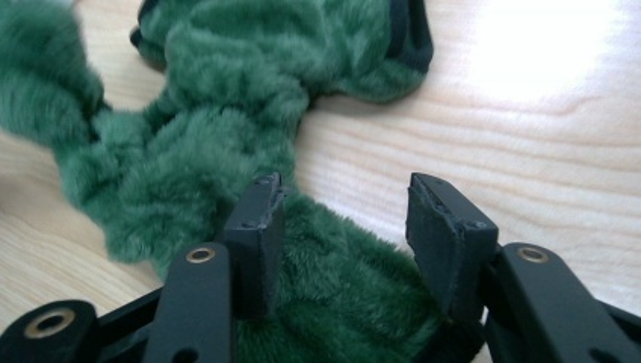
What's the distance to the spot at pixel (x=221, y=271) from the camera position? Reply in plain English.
Looking through the camera, the spot at pixel (x=221, y=271) is about 6.3 cm away.
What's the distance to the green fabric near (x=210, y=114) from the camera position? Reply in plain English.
Looking through the camera, the green fabric near (x=210, y=114) is about 13.5 cm away.
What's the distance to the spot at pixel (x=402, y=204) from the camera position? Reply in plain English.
Looking through the camera, the spot at pixel (x=402, y=204) is about 13.1 cm away.
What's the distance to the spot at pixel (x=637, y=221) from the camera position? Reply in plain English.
Looking through the camera, the spot at pixel (x=637, y=221) is about 11.2 cm away.
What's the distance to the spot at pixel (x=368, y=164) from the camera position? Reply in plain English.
Looking through the camera, the spot at pixel (x=368, y=164) is about 14.4 cm away.
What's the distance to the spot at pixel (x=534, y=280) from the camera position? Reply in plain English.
Looking through the camera, the spot at pixel (x=534, y=280) is about 5.9 cm away.
